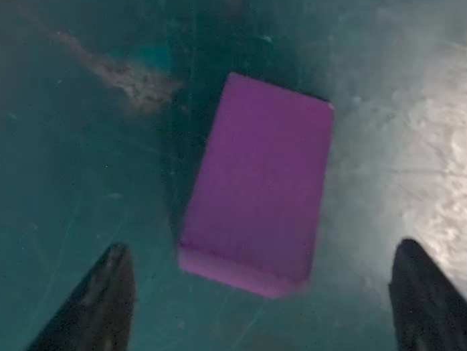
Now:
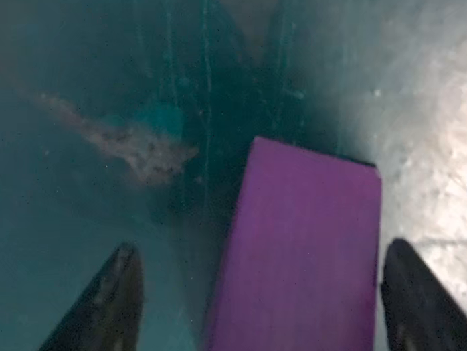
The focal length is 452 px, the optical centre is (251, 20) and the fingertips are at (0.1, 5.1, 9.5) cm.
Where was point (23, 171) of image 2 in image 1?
[39, 97]
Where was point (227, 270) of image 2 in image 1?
[201, 183]
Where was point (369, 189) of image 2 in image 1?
[322, 119]
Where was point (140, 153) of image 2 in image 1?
[135, 84]
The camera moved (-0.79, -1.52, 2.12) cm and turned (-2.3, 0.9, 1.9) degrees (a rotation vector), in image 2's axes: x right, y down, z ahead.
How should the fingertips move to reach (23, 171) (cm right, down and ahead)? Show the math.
Same point in image 1: (39, 97)
Lens distortion: small
Without the rotation = (39, 97) rotated by (2.3, -0.9, -1.9) degrees = (34, 86)
Parallax in y = 86 - 171 = -85 px
Pixels from centre = 86 - 20 = 66 px
Depth = (focal length * move down - pixels from centre * move ahead) / parallax = (452 * (-1.52) - 66 * 2.12) / (-85) = (-687.04 - 139.92) / (-85) = -826.96 / (-85) = 9.7 cm
Right of the camera: about -4.9 cm
Down from the camera: about 3.0 cm
From the fingertips = (right, down, depth) - fingertips = (-4.9, 3.0, 9.7) - (0.1, 5.1, 9.5) = (-5.0, -2.1, 0.2) cm
Between the fingers? no
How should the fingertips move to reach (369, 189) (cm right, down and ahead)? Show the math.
Same point in image 1: (322, 119)
Lens distortion: small
Without the rotation = (322, 119) rotated by (2.3, -0.9, -1.9) degrees = (317, 98)
Parallax in y = 98 - 189 = -91 px
Pixels from centre = 98 - 20 = 78 px
Depth = (focal length * move down - pixels from centre * move ahead) / parallax = (452 * (-1.52) - 78 * 2.12) / (-91) = (-687.04 - 165.36) / (-91) = -852.4 / (-91) = 9.4 cm
Right of the camera: about 2.5 cm
Down from the camera: about 3.3 cm
From the fingertips = (right, down, depth) - fingertips = (2.5, 3.3, 9.4) - (0.1, 5.1, 9.5) = (2.4, -1.8, -0.1) cm
Between the fingers? maybe
